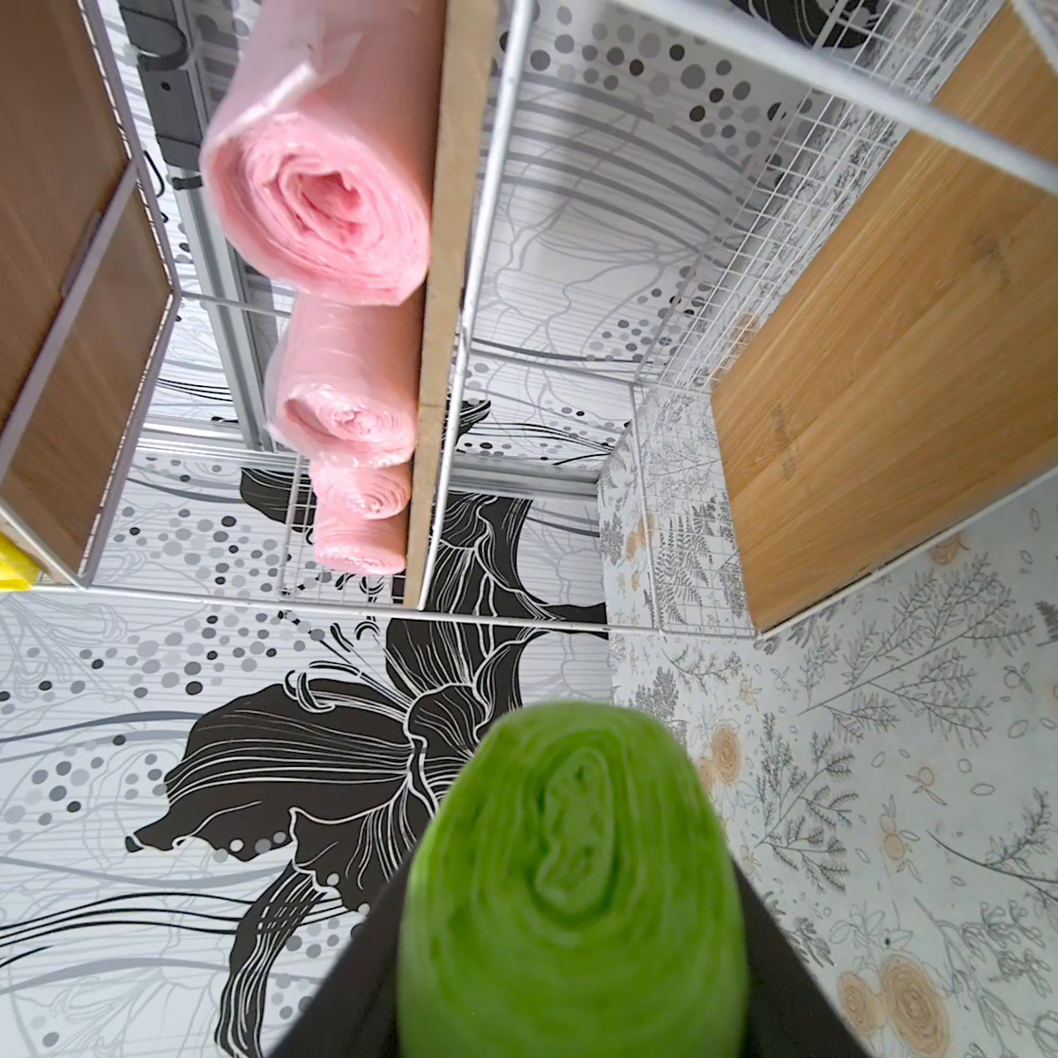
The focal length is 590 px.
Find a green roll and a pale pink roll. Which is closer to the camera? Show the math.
Green roll: pixel (570, 935), depth ≈ 6.6 cm
Pale pink roll: pixel (347, 358), depth ≈ 19.7 cm
Depths: 6.6 < 19.7
Answer: green roll
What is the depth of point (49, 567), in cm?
27.9
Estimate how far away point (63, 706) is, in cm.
57.1
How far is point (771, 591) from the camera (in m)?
0.398
